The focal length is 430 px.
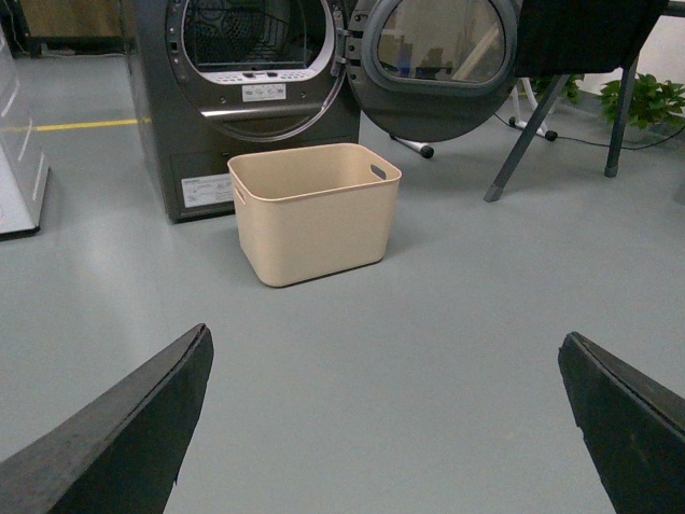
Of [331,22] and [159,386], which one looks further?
[331,22]

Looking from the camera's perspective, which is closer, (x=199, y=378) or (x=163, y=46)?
(x=199, y=378)

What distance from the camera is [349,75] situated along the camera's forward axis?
1.15 metres

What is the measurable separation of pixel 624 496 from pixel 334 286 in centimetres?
96.4

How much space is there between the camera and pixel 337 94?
1230 millimetres

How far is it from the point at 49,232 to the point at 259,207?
26.49 inches

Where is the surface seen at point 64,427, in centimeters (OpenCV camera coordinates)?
(-4.4, 2.7, 6.7)

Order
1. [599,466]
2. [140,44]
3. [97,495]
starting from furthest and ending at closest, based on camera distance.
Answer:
1. [140,44]
2. [599,466]
3. [97,495]

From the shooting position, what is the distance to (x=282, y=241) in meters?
0.96

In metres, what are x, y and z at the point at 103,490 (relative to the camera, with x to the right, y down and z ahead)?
(-0.036, 0.035, 0.063)

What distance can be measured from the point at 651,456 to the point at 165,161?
1214mm

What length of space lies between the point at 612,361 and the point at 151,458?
0.298 feet

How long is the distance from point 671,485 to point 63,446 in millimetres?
96

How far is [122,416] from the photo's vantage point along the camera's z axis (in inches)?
2.68

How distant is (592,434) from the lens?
0.288 ft

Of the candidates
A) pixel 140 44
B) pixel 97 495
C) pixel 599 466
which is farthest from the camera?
pixel 140 44

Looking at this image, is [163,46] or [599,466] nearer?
[599,466]

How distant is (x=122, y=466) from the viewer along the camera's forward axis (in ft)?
0.22

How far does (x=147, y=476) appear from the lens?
7.4 centimetres

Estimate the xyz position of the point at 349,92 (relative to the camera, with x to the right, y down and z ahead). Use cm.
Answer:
(2.0, -47.3, 124.0)

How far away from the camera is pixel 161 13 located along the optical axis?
38.20 inches

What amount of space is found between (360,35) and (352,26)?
0.03 meters

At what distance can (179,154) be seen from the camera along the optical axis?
44.79 inches
